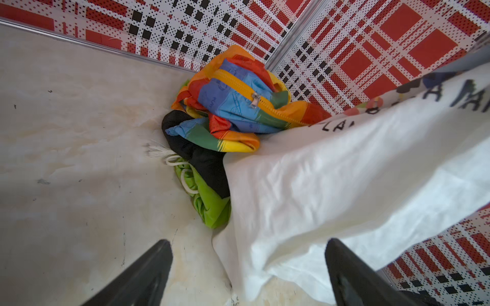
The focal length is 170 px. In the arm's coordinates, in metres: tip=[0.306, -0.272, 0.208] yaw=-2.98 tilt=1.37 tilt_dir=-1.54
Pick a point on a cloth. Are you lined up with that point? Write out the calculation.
Cloth: at (206, 160)
Spot straight below the gripper: below the image
Offset right in the image ≈ 0.002 m
Offset up in the image ≈ 0.181 m
Image right, in the arm's axes = (cos(yaw), sin(yaw)) = (cos(-2.98), sin(-2.98)) = (-0.987, -0.161)
Image up, in the arm's axes = (-sin(yaw), cos(yaw)) = (0.161, -0.987)
Move = offset right × image right + offset up × image up = 0.002 × (-0.987, -0.161) + 0.181 × (0.161, -0.987) = (0.027, -0.179) m
Target = tip + move = (0.306, -0.272) + (0.027, -0.179) = (0.333, -0.451) m
Length of the move = √(0.027² + (-0.179)²) = 0.181 m
Lined up (within 0.02 m)? 0.181 ≥ 0.02, so no
